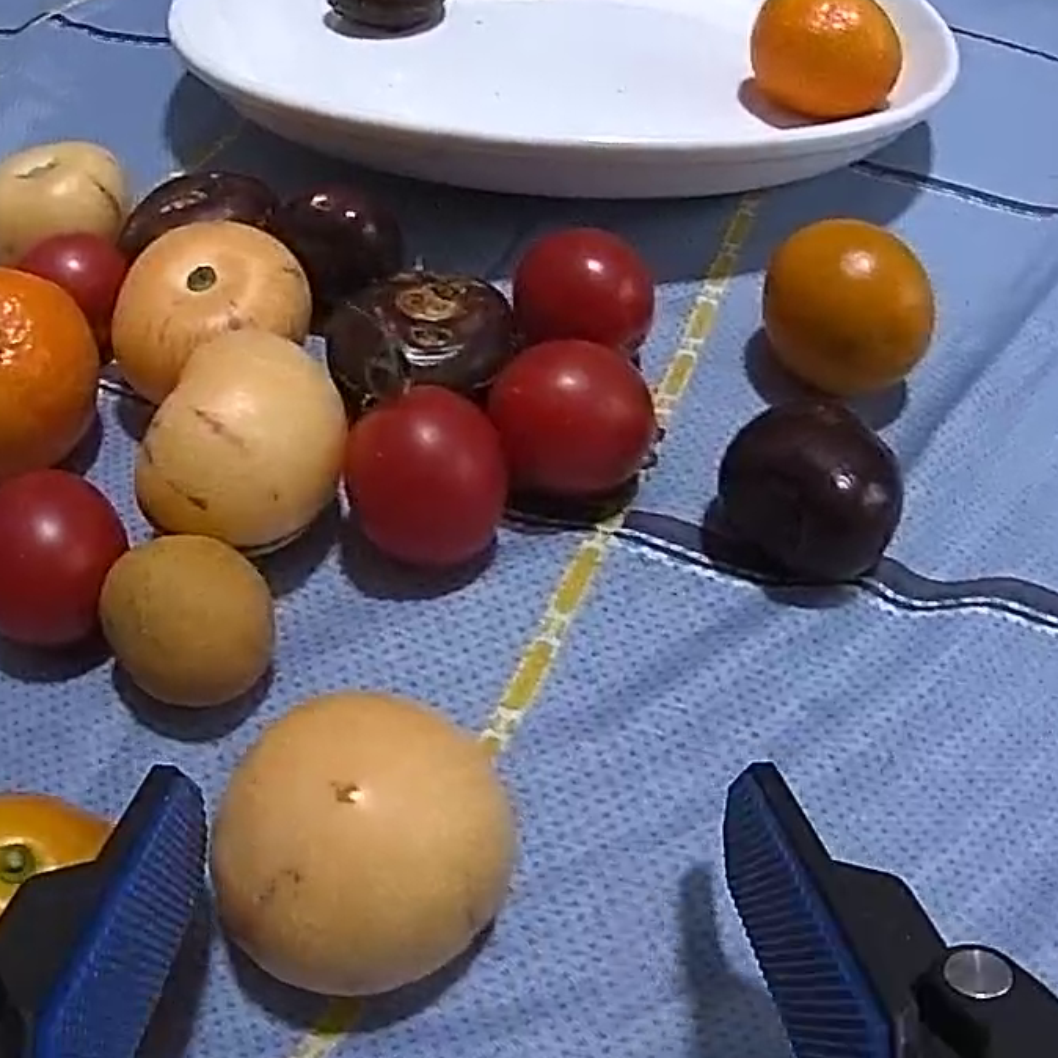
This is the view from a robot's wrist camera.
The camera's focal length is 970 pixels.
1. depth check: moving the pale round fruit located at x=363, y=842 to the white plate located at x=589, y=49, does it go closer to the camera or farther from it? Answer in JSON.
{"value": "farther"}
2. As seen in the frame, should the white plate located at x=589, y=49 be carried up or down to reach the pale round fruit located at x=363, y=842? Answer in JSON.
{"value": "down"}
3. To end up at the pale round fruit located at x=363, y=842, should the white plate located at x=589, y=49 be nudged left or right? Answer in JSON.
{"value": "left"}
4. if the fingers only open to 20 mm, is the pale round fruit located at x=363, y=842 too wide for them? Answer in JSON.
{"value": true}
